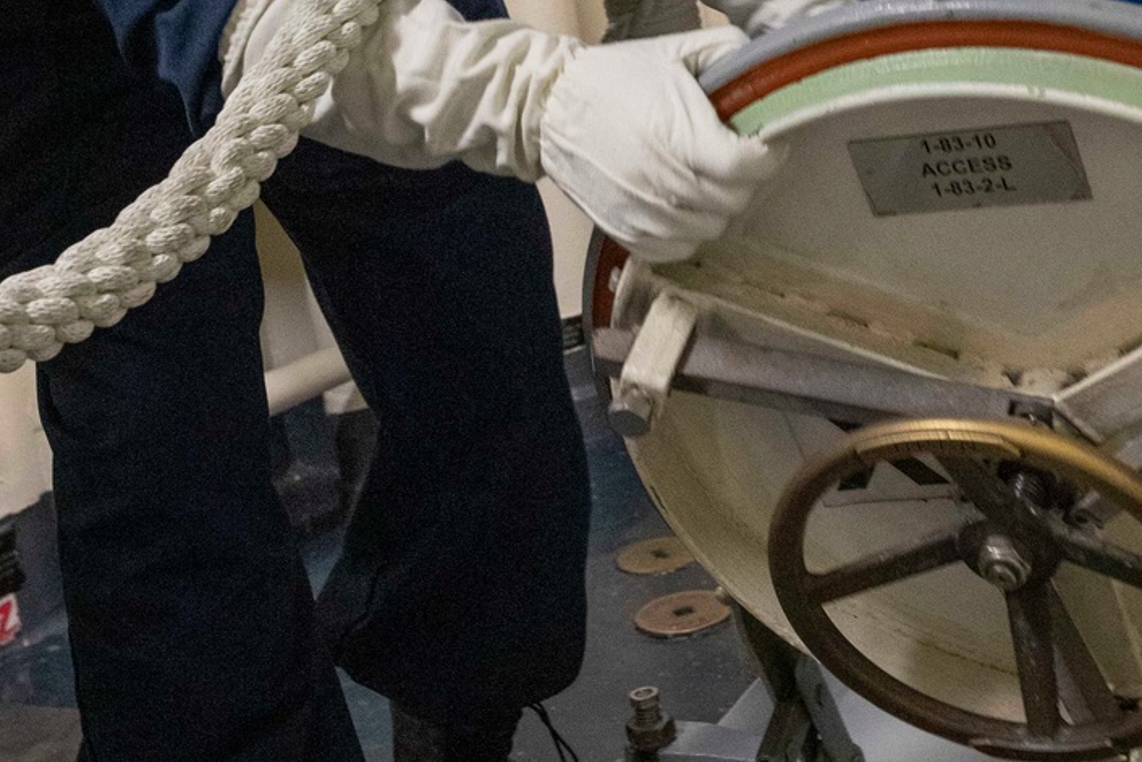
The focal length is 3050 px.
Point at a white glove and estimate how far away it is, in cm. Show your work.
Location: (529, 109)
Opposite edges: (233, 21), (761, 182)
Apparent size = √((761 - 233)² + (182 - 21)²) = 552 px
True size ≈ 29.8 cm
Distance = focal length · true size / apparent size = 3050 · 29.8 / 552 = 164.7 cm
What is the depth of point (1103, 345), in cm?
162.0
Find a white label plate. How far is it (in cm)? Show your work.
Location: (972, 167)
Opposite edges: (858, 173), (1081, 162)
Apparent size = √((1081 - 858)² + (173 - 162)²) = 223 px
True size ≈ 11.4 cm
Distance = focal length · true size / apparent size = 3050 · 11.4 / 223 = 155.9 cm
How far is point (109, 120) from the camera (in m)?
1.955
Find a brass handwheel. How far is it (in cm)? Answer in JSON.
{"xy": [1016, 562], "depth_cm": 156.9}
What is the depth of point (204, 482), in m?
1.926
